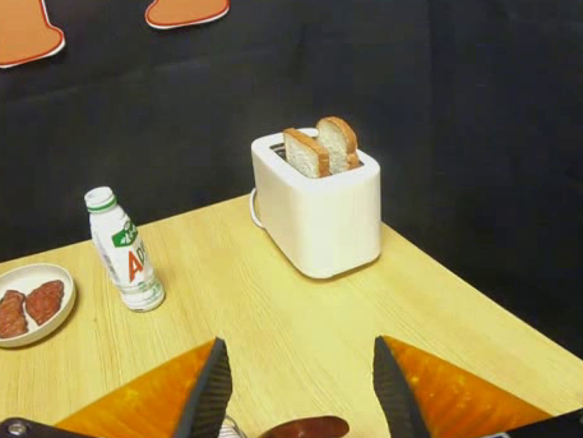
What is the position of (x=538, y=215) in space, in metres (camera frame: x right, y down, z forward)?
(0.487, 0.007, 0.705)

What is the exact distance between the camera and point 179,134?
74.6cm

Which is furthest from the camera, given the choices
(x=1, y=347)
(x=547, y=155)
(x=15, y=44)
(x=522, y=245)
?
(x=522, y=245)

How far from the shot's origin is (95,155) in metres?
0.70

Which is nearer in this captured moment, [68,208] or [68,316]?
[68,316]

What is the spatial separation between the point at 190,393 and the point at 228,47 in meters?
0.72

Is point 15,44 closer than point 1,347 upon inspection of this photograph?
No

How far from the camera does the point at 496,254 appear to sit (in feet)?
2.73

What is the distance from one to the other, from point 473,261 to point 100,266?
31.29 inches

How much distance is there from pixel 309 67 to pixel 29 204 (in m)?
0.65

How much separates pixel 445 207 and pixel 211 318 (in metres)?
0.64

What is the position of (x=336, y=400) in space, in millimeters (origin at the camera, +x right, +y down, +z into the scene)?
(43, 206, 370)

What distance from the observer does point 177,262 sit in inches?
24.76

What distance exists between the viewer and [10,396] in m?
0.38

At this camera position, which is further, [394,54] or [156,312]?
[394,54]

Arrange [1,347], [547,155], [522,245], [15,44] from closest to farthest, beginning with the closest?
[1,347]
[15,44]
[547,155]
[522,245]

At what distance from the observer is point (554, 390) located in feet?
1.03

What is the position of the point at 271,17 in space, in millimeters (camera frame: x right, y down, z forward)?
(-40, -429, 685)

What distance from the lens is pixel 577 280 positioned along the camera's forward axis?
0.67m

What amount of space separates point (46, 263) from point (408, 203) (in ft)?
2.68

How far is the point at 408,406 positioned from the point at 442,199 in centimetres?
88.5

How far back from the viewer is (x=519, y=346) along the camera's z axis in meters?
0.38

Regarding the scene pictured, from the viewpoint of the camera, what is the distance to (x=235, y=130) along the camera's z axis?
78.3 centimetres
